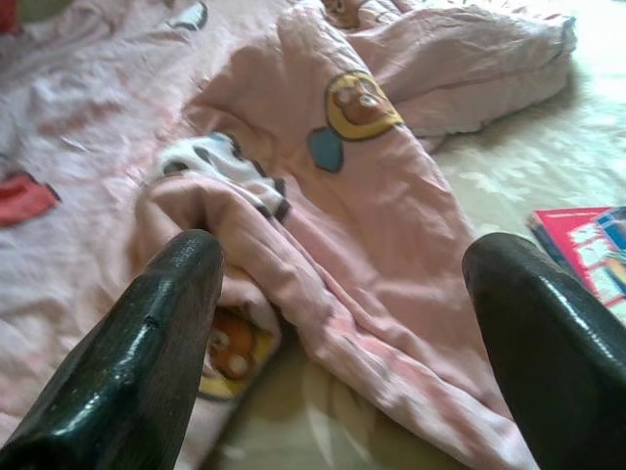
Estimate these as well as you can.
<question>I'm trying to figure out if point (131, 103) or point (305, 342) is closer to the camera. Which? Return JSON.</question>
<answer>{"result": "point (305, 342)"}</answer>
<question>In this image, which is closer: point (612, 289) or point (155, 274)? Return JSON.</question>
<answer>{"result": "point (155, 274)"}</answer>
